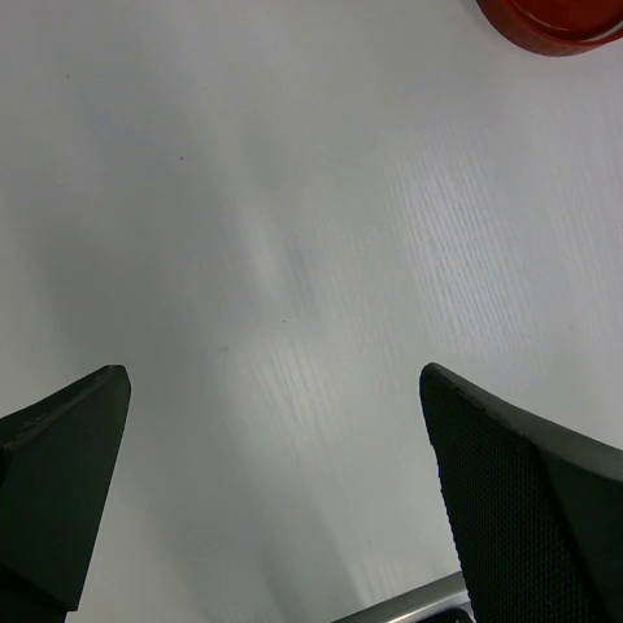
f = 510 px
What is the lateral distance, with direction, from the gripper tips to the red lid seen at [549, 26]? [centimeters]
Right by 14.9 cm
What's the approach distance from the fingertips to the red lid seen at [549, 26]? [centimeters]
21.1 cm
